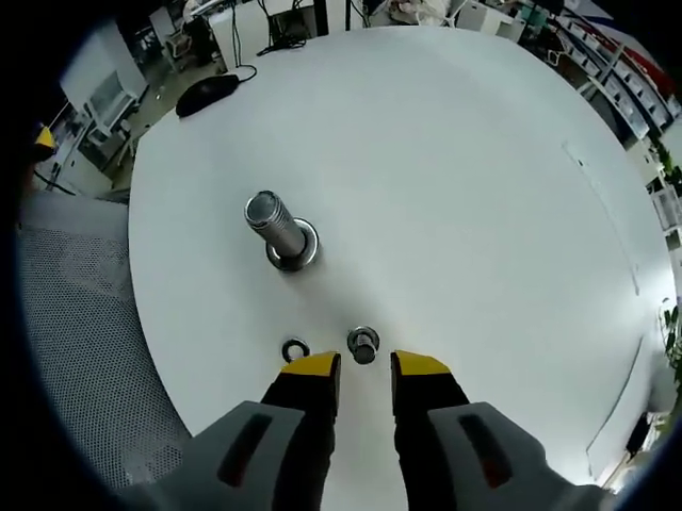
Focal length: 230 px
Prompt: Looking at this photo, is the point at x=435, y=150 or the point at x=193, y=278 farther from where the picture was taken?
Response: point at x=435, y=150

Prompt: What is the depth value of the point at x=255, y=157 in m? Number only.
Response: 0.194

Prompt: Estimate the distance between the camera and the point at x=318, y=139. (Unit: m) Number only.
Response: 0.198

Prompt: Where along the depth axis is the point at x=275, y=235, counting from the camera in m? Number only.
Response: 0.109

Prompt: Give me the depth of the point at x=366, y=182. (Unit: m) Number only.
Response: 0.184

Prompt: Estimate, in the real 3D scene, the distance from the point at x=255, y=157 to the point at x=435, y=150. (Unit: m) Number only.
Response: 0.180

